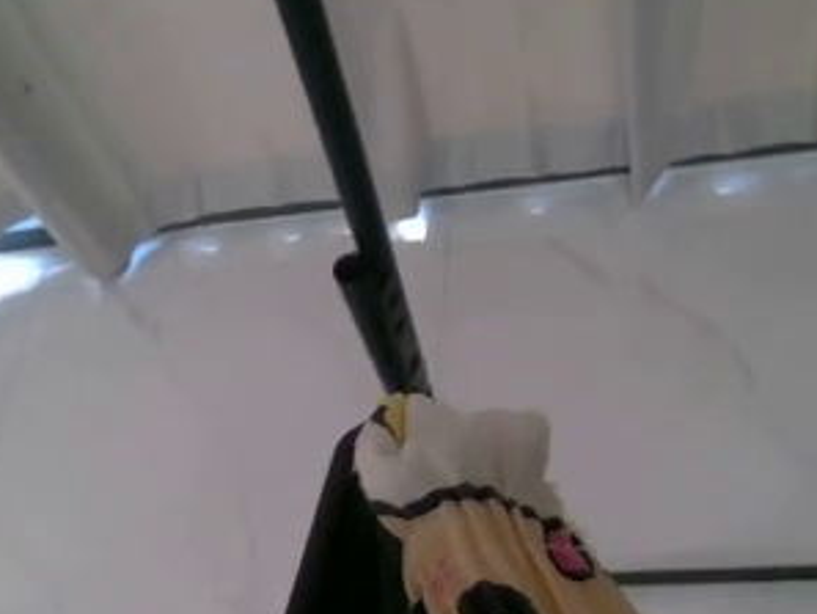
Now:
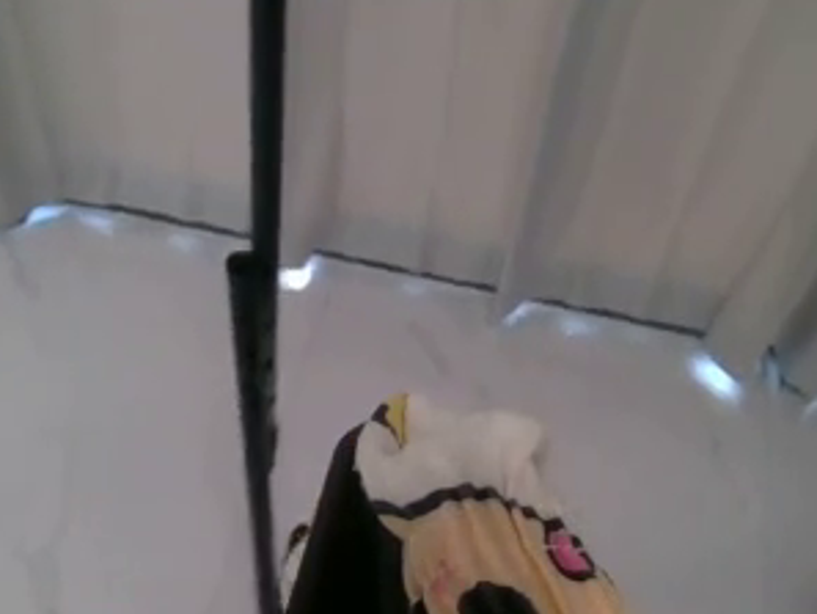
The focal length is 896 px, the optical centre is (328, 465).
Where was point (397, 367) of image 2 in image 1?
[544, 291]
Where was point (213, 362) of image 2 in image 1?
[351, 347]
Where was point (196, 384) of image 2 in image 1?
[341, 376]
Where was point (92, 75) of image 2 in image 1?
[141, 100]
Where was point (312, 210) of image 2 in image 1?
[404, 150]
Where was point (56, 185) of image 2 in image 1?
[147, 217]
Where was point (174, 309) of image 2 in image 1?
[296, 306]
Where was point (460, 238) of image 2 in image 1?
[572, 127]
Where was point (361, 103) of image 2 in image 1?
[421, 22]
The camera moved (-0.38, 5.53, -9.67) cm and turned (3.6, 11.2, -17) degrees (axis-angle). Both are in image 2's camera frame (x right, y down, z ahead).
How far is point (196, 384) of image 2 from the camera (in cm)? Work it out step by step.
Same point in image 1: (341, 376)
Lens distortion: small
Corrected for the turn = (341, 376) rotated by (-3.6, -11.2, 17) degrees = (185, 413)
Shift in y = 413 − 384 = 29 px
Pixels from centre = 413 − 465 = -52 px
Depth = (focal length × move down − pixels from centre × move ahead) / shift = (896 × 5.53 − (-52) × (-9.67)) / 29 = (4954.88 − 502.84) / 29 = 4452.04 / 29 = 153.5 cm
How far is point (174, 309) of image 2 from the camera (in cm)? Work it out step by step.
Same point in image 1: (296, 306)
Lens distortion: small
Corrected for the turn = (296, 306) rotated by (-3.6, -11.2, 17) degrees = (162, 332)
Shift in y = 332 − 309 = 23 px
Pixels from centre = 332 − 465 = -133 px
Depth = (focal length × move down − pixels from centre × move ahead) / shift = (896 × 5.53 − (-133) × (-9.67)) / 23 = (4954.88 − 1286.11) / 23 = 3668.77 / 23 = 159.5 cm
